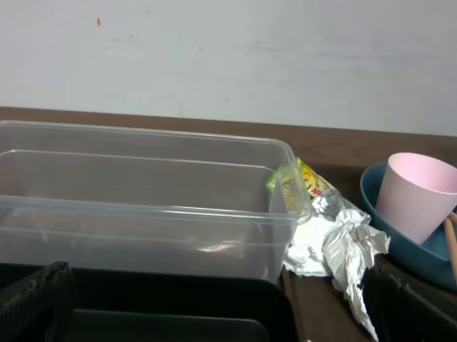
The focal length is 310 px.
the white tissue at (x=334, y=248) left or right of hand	right
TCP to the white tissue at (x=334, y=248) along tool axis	15.0cm
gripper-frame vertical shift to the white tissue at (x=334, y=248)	11.3cm down
